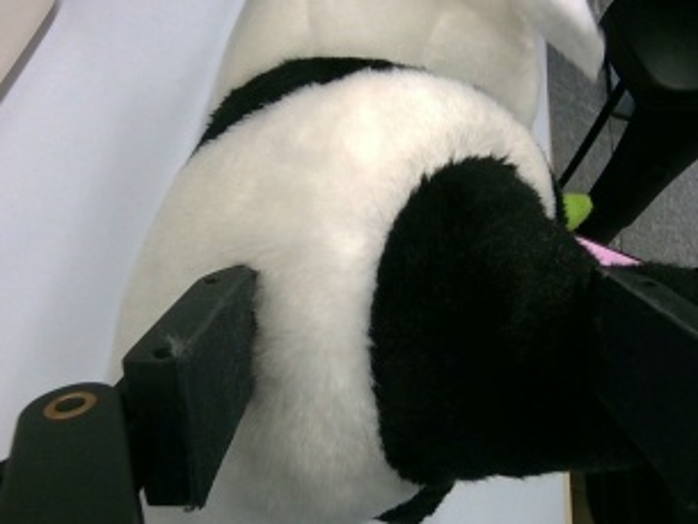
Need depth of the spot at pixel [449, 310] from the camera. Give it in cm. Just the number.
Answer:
9.2
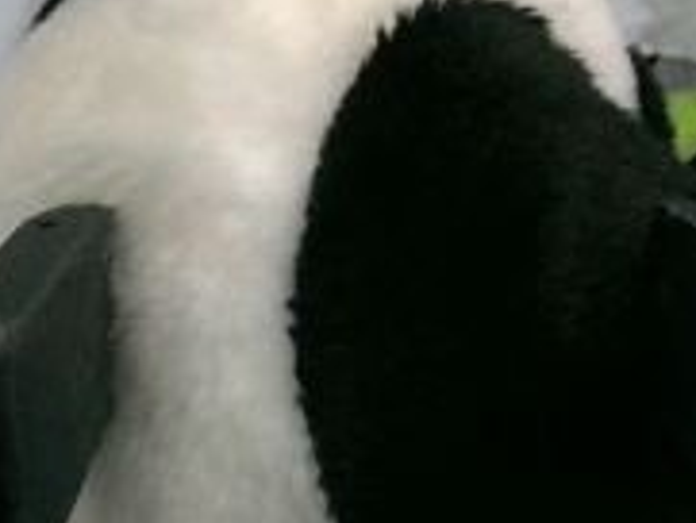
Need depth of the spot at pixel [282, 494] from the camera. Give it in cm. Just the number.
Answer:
9.6
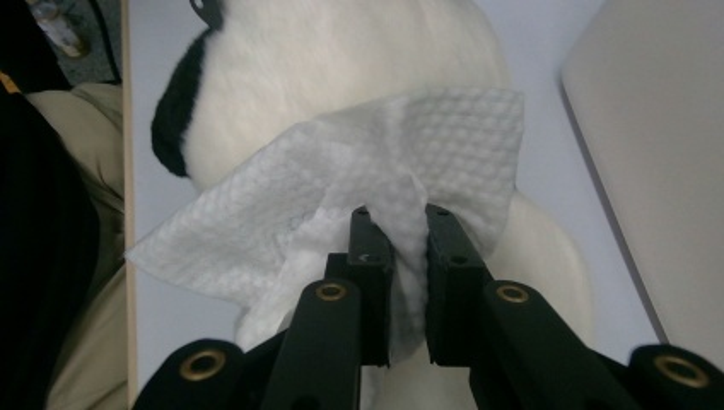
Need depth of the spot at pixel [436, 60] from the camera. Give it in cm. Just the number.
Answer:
12.6
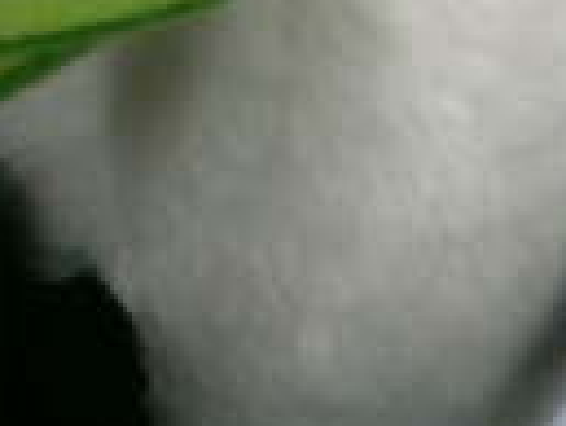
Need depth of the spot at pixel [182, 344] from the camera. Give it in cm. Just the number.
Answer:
8.6
